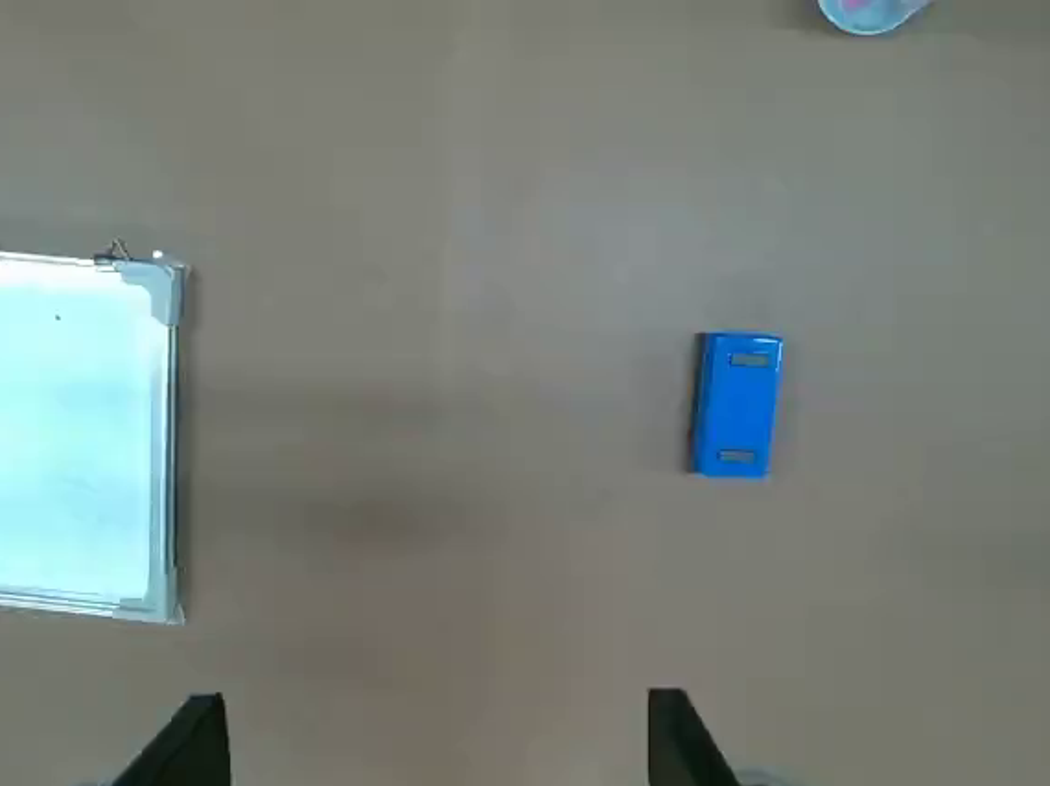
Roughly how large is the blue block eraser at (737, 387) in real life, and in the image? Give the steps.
Physical span: about 10.7 cm
Endpoints: (728, 476), (744, 333)
Span in the image = sqrt((744 - 728)^2 + (476 - 333)^2) = 144 px
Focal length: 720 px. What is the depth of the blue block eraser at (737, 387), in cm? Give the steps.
Distance from the camera = focal length * physical span / span in the image = 720 * 10.7 / 144 = 53.5 cm
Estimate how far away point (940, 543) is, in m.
0.574
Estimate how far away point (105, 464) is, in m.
0.579
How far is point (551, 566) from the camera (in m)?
0.589
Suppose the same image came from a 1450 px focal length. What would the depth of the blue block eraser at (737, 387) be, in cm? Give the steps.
Distance from the camera = focal length * physical span / span in the image = 1450 * 10.7 / 144 = 107.7 cm
